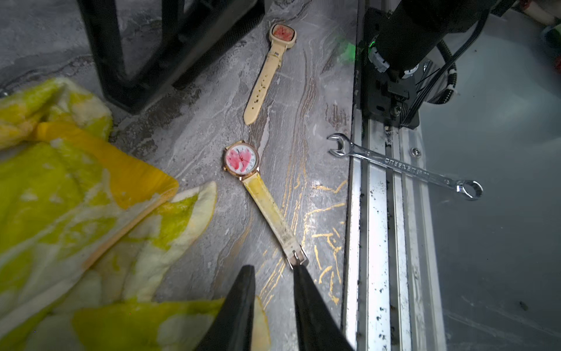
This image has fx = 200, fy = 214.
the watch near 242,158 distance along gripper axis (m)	0.10
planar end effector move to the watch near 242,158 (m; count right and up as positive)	-0.03, 0.01
